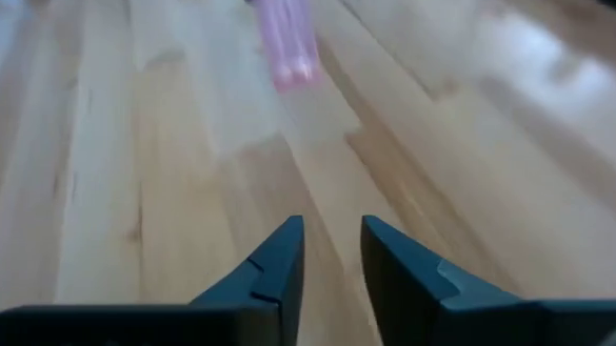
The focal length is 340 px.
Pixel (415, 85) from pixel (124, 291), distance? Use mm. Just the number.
189

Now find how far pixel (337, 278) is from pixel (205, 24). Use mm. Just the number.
246

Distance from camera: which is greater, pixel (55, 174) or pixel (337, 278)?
pixel (55, 174)

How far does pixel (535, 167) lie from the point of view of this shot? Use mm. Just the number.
157

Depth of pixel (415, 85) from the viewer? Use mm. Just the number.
203

